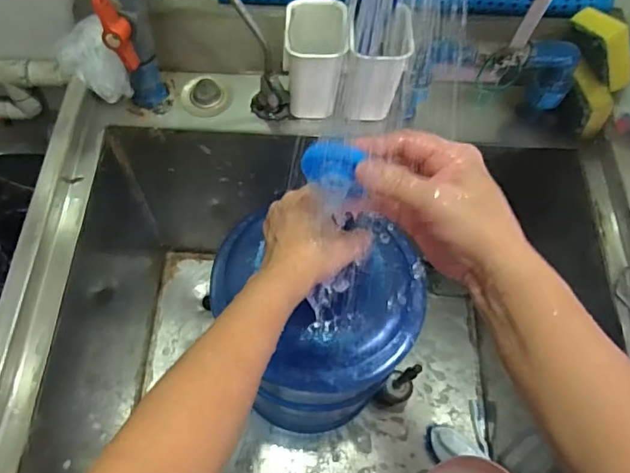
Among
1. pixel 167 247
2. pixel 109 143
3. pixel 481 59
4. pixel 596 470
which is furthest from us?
pixel 167 247

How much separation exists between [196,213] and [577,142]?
26.57 inches

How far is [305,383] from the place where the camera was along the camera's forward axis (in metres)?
0.51

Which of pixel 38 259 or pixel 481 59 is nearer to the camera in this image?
pixel 38 259

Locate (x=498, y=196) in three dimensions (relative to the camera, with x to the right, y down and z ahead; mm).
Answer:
(119, -25, 332)

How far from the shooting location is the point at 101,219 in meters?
0.68

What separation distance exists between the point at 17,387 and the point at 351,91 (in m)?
0.51

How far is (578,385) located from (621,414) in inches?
1.01

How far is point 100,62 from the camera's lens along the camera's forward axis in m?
0.60

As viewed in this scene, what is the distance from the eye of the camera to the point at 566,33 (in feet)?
2.07

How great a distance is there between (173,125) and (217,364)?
40.3cm

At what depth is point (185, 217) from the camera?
3.202 feet

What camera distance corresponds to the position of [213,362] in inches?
12.95

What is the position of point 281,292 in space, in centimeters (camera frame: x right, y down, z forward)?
(-2.8, 4.6, 38.0)

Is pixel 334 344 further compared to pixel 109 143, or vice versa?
pixel 109 143

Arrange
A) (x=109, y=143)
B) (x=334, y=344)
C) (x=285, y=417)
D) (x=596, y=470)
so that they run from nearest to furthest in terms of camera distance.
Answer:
(x=596, y=470), (x=334, y=344), (x=109, y=143), (x=285, y=417)

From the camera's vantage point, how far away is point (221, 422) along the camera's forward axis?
315 millimetres

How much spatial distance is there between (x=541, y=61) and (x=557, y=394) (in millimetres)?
410

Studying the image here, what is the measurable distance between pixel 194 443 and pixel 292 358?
23.0 centimetres

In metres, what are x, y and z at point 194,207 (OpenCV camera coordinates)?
(-0.255, -0.060, 0.992)

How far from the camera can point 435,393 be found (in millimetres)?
857

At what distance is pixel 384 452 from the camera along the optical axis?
2.657ft
